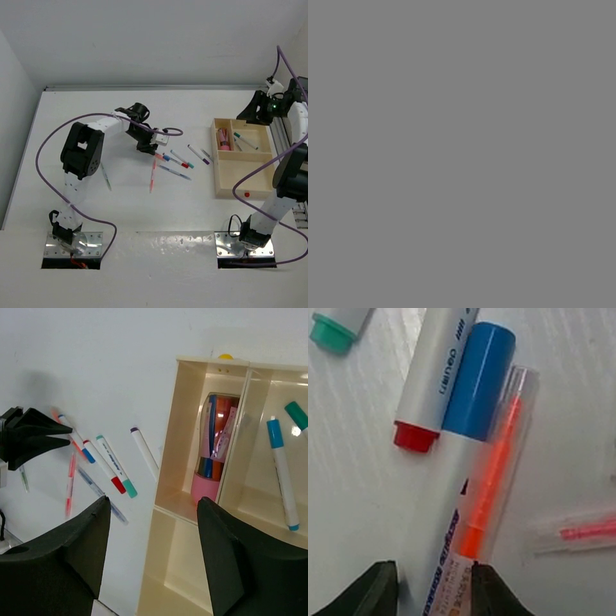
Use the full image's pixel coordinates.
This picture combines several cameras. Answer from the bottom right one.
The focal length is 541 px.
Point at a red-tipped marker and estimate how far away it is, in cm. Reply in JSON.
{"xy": [453, 312], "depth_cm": 14.6}
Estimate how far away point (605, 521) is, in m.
0.15
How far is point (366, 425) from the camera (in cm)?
15.2
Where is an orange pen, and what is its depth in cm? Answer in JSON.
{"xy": [481, 512], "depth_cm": 15.1}
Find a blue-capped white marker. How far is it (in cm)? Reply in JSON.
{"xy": [477, 380], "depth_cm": 14.3}
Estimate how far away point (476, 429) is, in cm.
14.6
